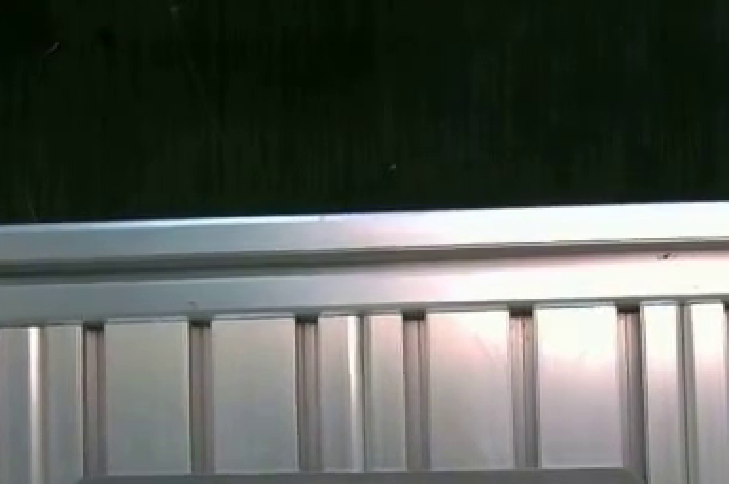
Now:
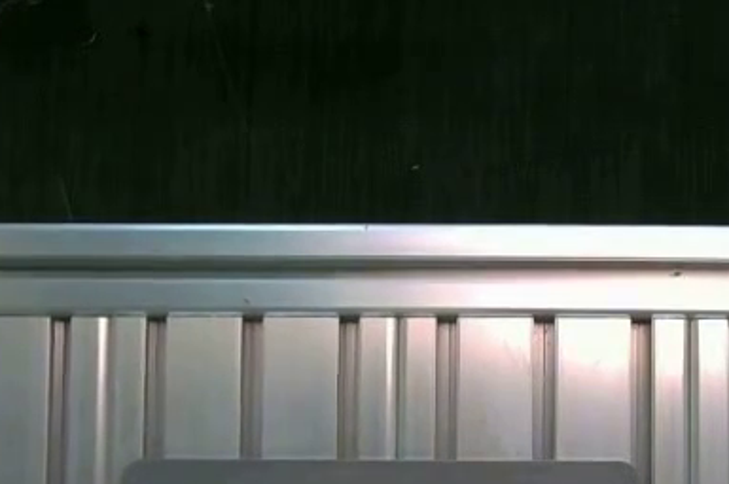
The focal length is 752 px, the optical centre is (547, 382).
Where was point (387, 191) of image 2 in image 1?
[365, 192]
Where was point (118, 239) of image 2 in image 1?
[49, 240]
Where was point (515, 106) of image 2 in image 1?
[494, 100]
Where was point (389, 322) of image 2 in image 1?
[350, 321]
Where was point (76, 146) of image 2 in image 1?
[43, 158]
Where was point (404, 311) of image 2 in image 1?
[367, 308]
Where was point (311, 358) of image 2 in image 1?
[266, 363]
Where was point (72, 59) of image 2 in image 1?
[36, 69]
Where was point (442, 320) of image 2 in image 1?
[409, 317]
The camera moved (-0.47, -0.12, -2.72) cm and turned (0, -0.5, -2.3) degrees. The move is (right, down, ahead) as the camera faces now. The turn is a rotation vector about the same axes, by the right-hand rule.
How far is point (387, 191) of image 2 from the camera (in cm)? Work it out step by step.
Match in image 1: (365, 192)
Lens distortion: small
Without the rotation = (365, 192) rotated by (0, 0.5, 2.3) degrees = (380, 185)
Parallax in x = 380 - 387 = -7 px, too small to triangulate
Depth ≈ 112.0 cm
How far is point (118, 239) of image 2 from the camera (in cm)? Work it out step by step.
Match in image 1: (49, 240)
Lens distortion: too large to triangulate
Depth ≈ 30.1 cm
